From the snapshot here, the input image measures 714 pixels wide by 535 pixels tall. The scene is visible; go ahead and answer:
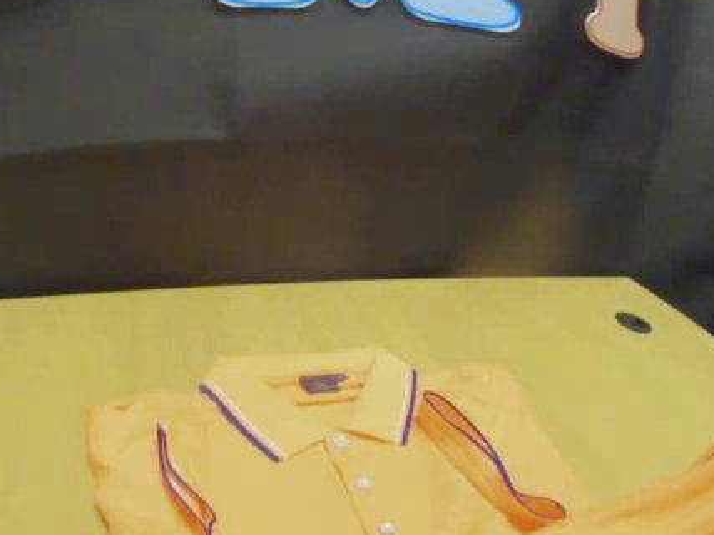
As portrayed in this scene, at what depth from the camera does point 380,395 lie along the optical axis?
0.419 m

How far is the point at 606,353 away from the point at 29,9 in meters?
0.767

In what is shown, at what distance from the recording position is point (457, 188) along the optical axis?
2.207 feet

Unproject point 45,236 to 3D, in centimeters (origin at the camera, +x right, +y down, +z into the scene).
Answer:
(-34.6, -5.2, 53.2)

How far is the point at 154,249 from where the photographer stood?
583 millimetres

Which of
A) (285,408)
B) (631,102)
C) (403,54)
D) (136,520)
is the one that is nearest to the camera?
(136,520)

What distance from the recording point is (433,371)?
19.26 inches

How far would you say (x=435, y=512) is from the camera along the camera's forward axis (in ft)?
1.029

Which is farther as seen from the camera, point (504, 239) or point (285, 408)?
point (504, 239)

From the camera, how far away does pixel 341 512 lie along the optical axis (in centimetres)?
30.6

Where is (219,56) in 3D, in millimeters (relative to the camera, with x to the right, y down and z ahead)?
(-133, -266, 527)

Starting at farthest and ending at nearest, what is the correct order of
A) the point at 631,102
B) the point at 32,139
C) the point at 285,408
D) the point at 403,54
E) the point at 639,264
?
the point at 639,264
the point at 631,102
the point at 403,54
the point at 32,139
the point at 285,408

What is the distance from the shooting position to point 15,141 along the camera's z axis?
483 millimetres

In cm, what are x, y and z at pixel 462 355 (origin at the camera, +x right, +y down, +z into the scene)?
(10.7, 9.6, 52.3)

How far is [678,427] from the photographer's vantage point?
44.3 centimetres

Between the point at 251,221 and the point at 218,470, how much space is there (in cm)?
35.6

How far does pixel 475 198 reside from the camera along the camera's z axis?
0.687m

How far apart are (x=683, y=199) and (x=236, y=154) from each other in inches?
29.69

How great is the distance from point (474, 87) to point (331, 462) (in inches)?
20.34

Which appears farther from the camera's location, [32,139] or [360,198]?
[360,198]

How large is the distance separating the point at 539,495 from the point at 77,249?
53.9 cm

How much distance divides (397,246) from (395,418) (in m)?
0.327

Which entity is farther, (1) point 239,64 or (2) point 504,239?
(2) point 504,239
